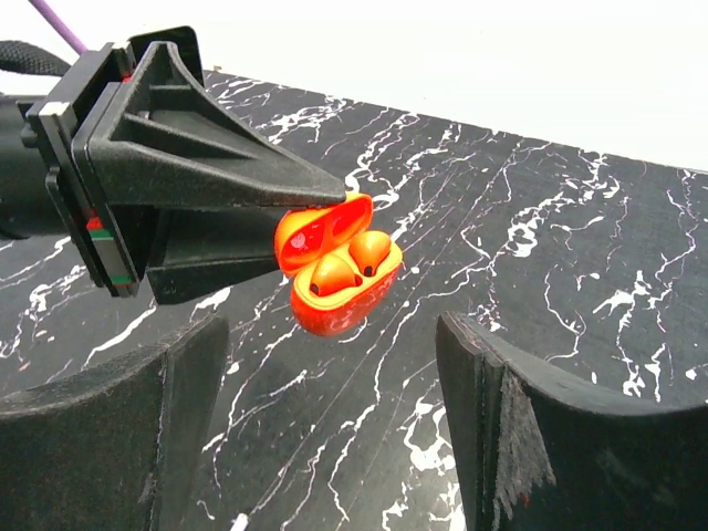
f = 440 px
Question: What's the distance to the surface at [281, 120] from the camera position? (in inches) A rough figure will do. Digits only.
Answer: 22

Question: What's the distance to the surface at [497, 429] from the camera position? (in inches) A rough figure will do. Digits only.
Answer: 4

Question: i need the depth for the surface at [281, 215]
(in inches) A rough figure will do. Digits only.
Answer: 7

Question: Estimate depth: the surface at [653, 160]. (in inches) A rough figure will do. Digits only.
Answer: 18

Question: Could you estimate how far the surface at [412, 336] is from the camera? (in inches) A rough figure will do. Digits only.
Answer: 12

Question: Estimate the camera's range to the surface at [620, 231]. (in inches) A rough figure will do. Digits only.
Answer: 14

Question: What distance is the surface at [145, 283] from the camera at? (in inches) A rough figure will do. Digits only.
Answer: 14

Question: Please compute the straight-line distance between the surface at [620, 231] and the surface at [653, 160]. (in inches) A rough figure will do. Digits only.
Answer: 6

